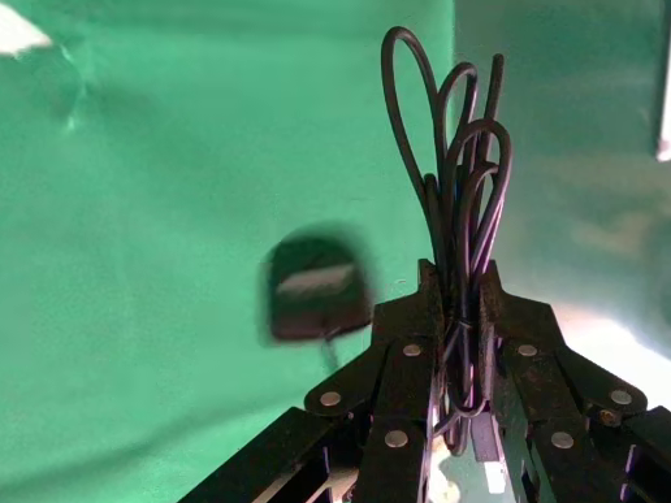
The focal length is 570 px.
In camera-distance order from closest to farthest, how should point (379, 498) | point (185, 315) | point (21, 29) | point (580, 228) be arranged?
point (379, 498), point (21, 29), point (185, 315), point (580, 228)

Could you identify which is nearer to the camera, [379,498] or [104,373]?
[379,498]

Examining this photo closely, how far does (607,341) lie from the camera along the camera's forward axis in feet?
1.90

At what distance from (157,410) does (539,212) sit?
1.166ft

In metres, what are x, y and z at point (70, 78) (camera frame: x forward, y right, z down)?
(0.351, -0.149, -0.098)

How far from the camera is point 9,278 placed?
36.1 centimetres

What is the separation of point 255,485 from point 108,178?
0.32 metres

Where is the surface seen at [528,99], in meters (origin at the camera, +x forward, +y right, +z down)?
(0.474, 0.167, -0.132)

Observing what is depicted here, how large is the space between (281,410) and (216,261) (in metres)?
0.13

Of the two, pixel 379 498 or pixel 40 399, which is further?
pixel 40 399

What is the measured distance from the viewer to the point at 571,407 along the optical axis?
9.0 cm

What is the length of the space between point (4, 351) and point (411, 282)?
0.920ft

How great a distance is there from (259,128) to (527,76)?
23.5 centimetres

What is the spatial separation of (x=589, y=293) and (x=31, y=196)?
1.590ft

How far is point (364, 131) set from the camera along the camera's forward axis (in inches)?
16.73

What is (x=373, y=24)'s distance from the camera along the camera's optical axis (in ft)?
1.34

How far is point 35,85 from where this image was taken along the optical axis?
34.5 centimetres

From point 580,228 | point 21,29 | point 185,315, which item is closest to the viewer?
point 21,29

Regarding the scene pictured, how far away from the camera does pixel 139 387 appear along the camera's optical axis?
0.40 meters

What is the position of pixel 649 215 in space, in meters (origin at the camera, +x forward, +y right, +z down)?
(0.565, 0.335, -0.040)

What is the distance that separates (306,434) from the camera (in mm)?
93

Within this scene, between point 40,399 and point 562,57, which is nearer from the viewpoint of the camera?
point 40,399

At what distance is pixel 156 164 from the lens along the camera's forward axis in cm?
37.7
